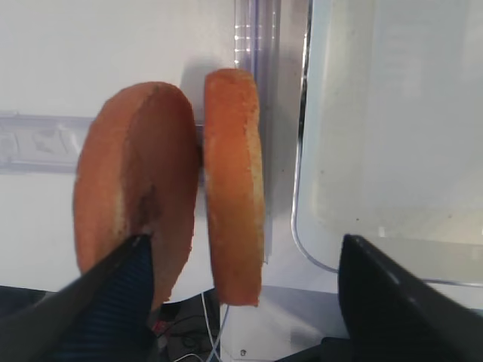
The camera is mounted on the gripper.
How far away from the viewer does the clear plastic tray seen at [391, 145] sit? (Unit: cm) 19.1 cm
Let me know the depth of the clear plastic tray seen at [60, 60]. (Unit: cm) 20.0 cm
